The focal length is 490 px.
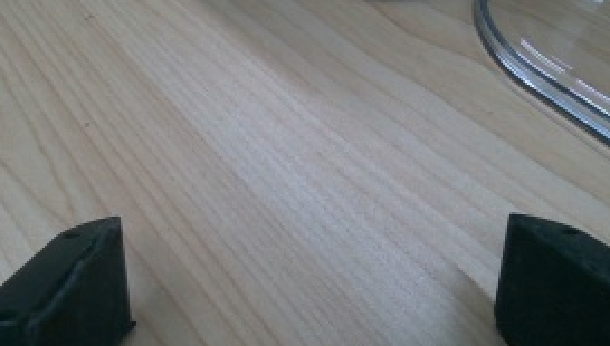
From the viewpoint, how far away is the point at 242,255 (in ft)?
0.351

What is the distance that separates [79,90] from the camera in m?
0.130

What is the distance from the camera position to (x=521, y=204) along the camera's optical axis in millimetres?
118

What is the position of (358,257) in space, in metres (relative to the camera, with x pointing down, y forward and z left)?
(0.019, 0.108, -0.012)

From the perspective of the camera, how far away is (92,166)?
0.118 metres

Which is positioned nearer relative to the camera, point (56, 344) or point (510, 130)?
point (56, 344)

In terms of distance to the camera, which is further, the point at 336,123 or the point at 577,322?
the point at 336,123

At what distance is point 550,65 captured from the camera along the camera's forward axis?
14.3 centimetres

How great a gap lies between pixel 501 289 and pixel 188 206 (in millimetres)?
69

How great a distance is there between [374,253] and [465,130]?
0.044m

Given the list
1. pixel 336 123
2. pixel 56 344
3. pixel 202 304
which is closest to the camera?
pixel 56 344

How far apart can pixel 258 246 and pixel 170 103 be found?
48mm

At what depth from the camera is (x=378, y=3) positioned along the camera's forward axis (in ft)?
0.511

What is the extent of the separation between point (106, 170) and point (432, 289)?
8.1 centimetres

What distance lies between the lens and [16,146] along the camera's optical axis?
0.392 ft

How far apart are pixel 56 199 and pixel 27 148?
0.019 metres

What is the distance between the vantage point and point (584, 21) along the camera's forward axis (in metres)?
0.154

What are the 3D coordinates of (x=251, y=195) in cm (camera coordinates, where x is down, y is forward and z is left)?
(0.5, 11.5, 1.3)

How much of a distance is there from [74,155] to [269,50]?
0.201 ft

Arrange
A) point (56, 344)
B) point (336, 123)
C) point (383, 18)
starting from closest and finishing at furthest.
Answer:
point (56, 344), point (336, 123), point (383, 18)

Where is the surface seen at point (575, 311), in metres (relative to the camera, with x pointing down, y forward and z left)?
(0.020, 0.070, -0.038)

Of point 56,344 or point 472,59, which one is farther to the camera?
point 472,59

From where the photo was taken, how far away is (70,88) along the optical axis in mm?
131
